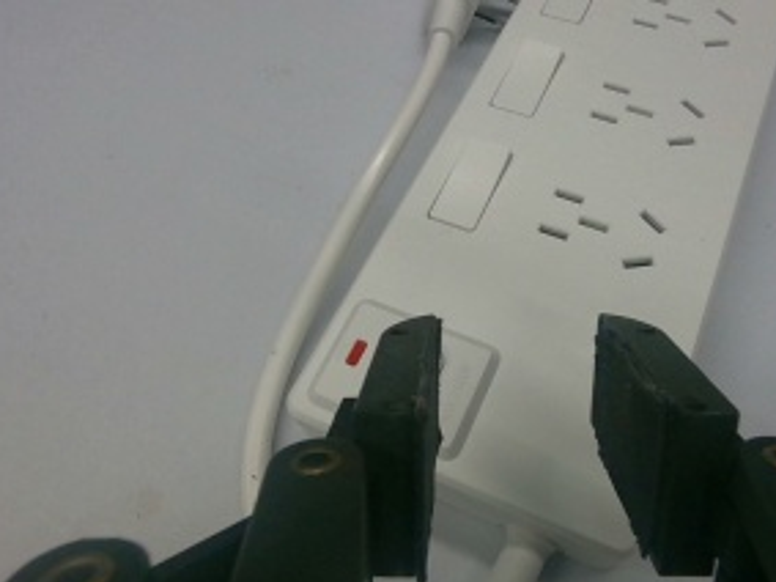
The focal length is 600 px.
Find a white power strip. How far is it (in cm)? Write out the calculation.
Pixel: (599, 177)
Edge pixels: (407, 195), (708, 287)
Apparent size = √((708 − 407)² + (287 − 195)²) = 315 px
Physical size ≈ 8.3 cm
Depth = focal length × physical size / apparent size = 600 × 8.3 / 315 = 15.8 cm
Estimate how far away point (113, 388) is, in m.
0.168
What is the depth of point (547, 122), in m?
0.174
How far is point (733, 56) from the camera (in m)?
0.185
